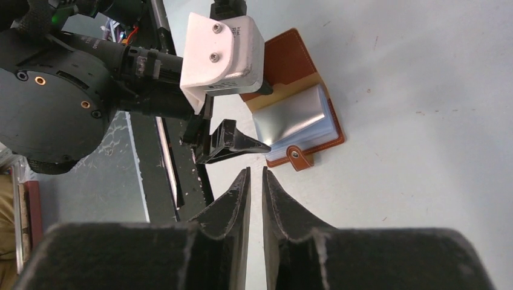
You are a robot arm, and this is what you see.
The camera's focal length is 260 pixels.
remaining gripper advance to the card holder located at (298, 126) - 127mm
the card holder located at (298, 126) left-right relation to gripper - Right
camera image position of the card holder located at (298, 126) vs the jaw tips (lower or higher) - Higher
